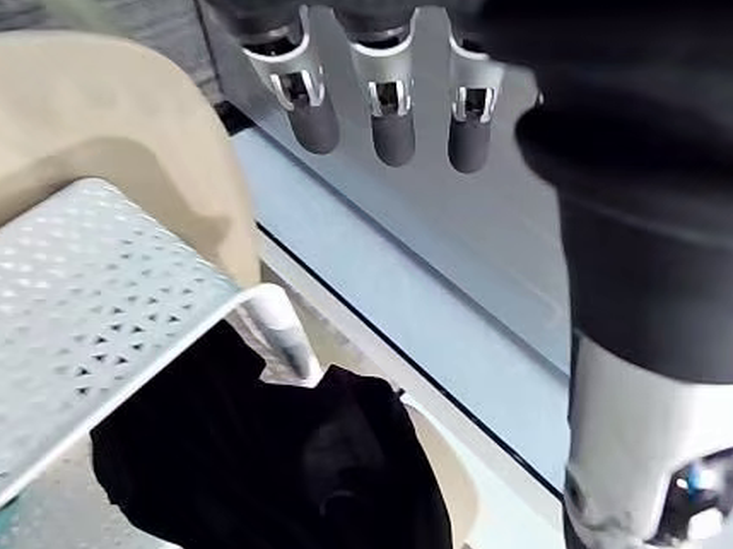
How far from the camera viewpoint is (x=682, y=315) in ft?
0.18

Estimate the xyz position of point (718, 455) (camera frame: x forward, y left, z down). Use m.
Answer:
(0.070, -0.051, 0.027)

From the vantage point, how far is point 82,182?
316mm

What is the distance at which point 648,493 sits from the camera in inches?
3.04

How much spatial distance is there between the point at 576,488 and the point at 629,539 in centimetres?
1.2

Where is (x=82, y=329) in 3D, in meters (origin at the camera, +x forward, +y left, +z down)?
(0.300, 0.148, 0.028)

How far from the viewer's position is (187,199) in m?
0.38

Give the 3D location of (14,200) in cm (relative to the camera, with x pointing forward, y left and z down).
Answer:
(29.8, 18.2, -3.9)

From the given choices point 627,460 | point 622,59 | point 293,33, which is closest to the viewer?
point 622,59

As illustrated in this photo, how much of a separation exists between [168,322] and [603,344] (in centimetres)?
25.9

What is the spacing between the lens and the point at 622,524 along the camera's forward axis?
84mm

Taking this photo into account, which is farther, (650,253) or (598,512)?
(598,512)

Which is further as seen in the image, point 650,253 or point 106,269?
point 106,269

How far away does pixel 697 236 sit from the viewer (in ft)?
0.16

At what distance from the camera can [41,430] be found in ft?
0.91

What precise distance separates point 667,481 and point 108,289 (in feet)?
0.97

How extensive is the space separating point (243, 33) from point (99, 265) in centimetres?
23.6

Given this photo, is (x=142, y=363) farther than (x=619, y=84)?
Yes

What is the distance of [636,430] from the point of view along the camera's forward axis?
71 mm

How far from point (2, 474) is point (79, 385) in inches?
1.85

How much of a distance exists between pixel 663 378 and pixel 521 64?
0.04 m

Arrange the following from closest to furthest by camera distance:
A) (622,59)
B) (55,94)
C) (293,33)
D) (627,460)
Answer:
(622,59) → (627,460) → (293,33) → (55,94)

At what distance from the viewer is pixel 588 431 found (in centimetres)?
8.0
